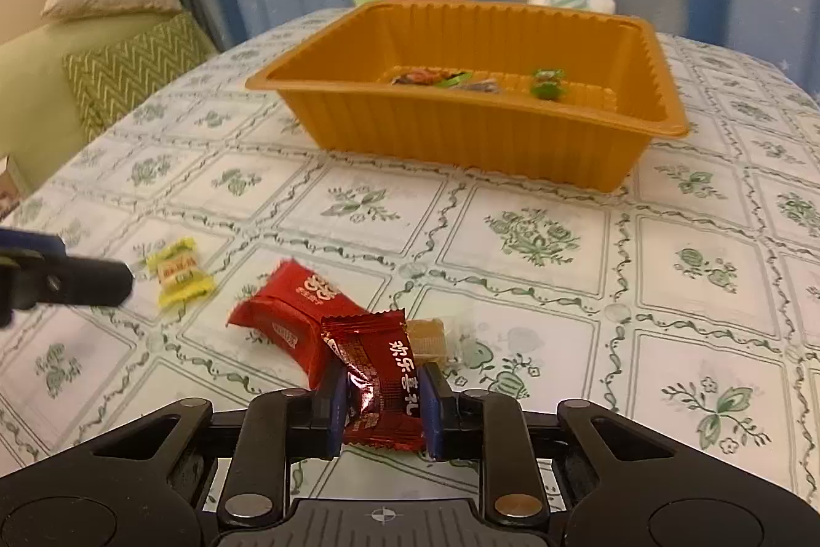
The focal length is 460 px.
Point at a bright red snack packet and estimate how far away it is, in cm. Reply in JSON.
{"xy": [371, 346], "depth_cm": 14.4}
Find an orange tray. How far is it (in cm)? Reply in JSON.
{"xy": [614, 43], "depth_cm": 33.0}
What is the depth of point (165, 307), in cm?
22.5
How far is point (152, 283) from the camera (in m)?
0.241
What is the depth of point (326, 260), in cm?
24.1
